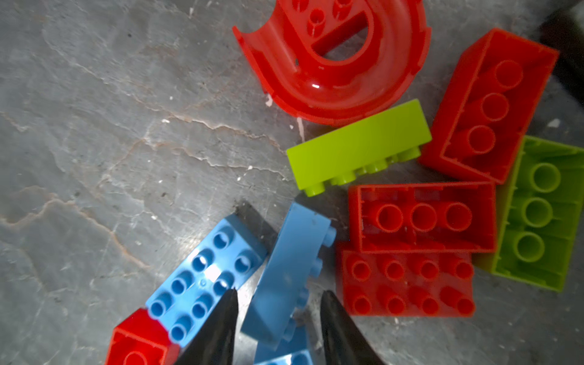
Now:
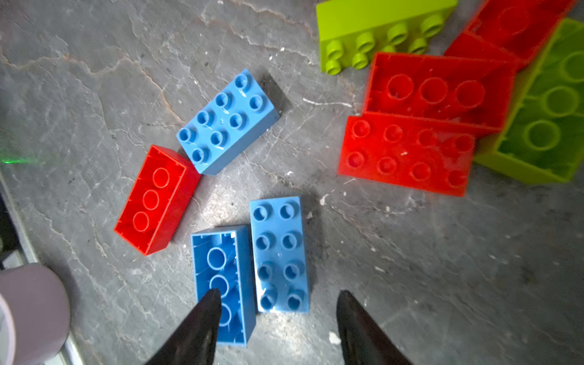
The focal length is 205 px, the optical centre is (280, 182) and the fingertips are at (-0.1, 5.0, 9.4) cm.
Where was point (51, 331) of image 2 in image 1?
out of view
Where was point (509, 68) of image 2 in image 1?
[488, 189]
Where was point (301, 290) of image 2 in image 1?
out of view
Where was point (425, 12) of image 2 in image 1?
[404, 149]
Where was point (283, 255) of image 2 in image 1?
out of view
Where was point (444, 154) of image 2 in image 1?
[447, 283]
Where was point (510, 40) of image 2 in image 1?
[481, 159]
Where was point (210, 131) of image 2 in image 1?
[191, 301]
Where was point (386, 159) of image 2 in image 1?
[393, 298]
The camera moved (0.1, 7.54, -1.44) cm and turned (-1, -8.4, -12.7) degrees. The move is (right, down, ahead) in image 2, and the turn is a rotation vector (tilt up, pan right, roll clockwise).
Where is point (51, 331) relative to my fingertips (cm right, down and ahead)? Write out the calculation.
Match in image 1: out of view, so can't triangulate
Estimated depth ~ 16.7 cm
Right of the camera ~ -18.8 cm
Down from the camera ~ 11.5 cm
Offset = (right, down, depth) - fingertips = (-18.8, 11.5, 16.7) - (-0.1, 5.0, 9.4) = (-18.7, 6.5, 7.3) cm
Between the fingers? no
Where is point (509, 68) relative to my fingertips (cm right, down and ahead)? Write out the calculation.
Match in image 1: (488, 189)
Lens distortion: small
Without the rotation = (488, 189) rotated by (1, 8.4, 12.7) degrees = (551, 244)
Disparity in y = 244 - 68 = 176 px
Pixels from centre = 244 - 182 = 62 px
Depth = (focal length * move down - pixels from centre * move ahead) / disparity = (205 * 7.54 - 62 * (-1.44)) / 176 = (1545.7 - (-89.28)) / 176 = 1634.98 / 176 = 9.3 cm
Right of the camera ~ 10.5 cm
Down from the camera ~ -4.9 cm
Offset = (right, down, depth) - fingertips = (10.5, -4.9, 9.3) - (-0.1, 5.0, 9.4) = (10.6, -9.9, -0.1) cm
Between the fingers? no
